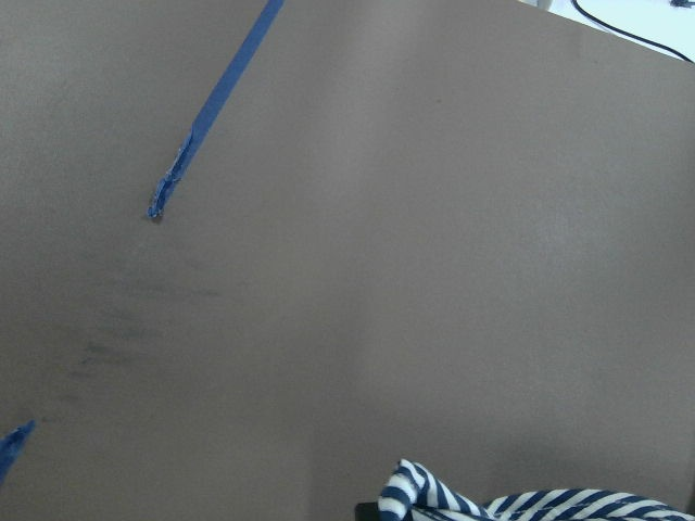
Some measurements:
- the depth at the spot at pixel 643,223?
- Looks like 296mm.
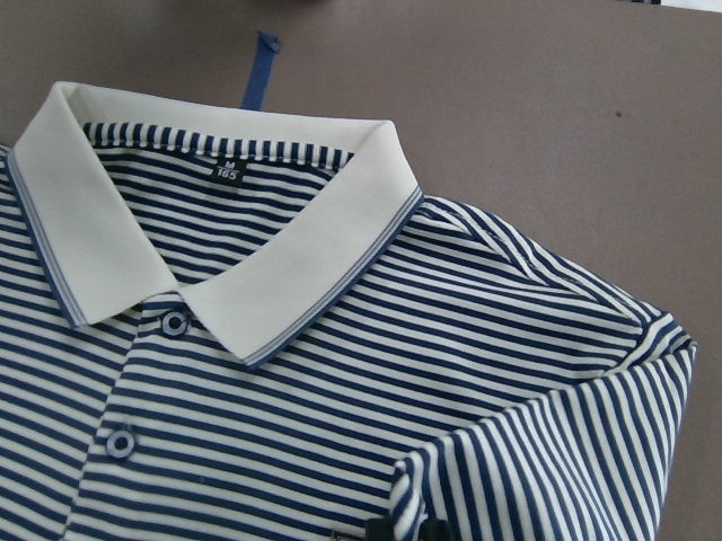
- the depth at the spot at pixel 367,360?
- Looks like 219mm.
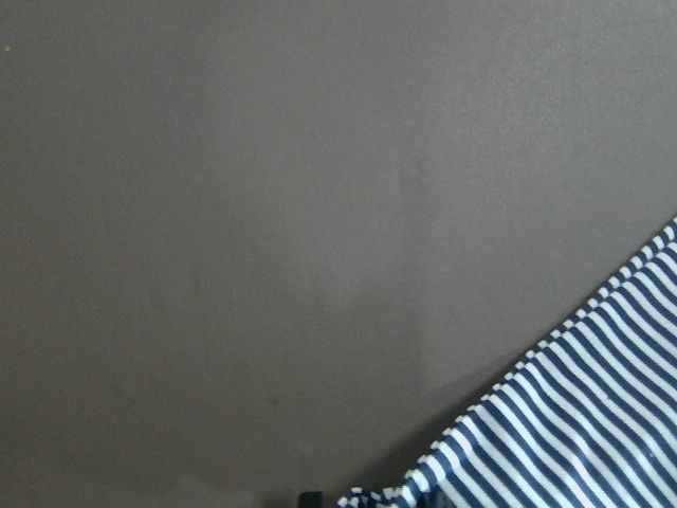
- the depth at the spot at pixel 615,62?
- Looks like 191mm.
